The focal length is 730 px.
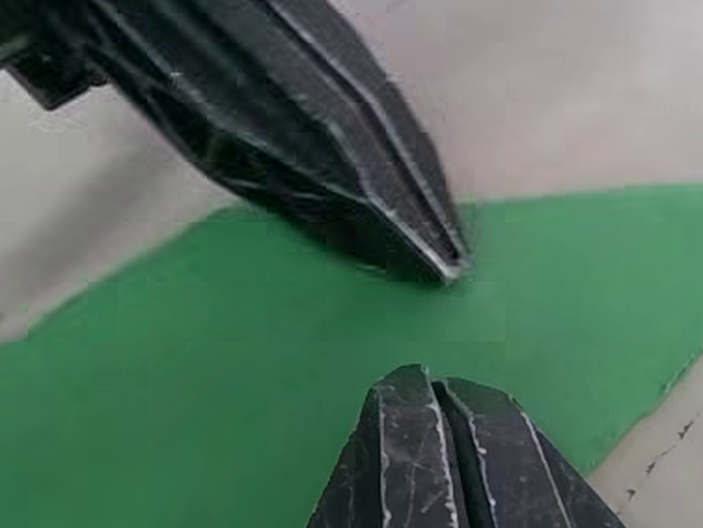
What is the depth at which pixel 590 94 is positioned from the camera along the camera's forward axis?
0.458ft

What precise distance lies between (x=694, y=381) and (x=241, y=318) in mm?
69

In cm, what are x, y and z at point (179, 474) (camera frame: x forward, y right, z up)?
(10.2, -2.4, -3.0)

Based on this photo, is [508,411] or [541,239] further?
[541,239]

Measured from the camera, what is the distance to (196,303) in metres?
0.124

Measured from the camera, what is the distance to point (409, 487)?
0.214 ft

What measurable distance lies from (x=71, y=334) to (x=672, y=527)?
9.7cm

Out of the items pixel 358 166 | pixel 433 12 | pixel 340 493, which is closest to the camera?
pixel 340 493

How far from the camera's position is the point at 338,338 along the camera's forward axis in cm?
11.3

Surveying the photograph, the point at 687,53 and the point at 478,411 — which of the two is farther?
the point at 687,53

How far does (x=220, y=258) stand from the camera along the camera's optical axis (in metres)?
0.129

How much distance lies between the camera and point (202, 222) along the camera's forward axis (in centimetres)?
13.6

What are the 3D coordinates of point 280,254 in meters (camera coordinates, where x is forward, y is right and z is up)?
(0.127, -0.012, 0.001)

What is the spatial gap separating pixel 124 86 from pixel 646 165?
0.288ft

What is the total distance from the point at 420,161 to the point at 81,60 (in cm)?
5.8

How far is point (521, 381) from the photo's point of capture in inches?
4.01

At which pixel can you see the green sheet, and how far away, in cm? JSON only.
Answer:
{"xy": [163, 405], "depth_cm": 11.2}

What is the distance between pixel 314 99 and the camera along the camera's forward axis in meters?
0.109
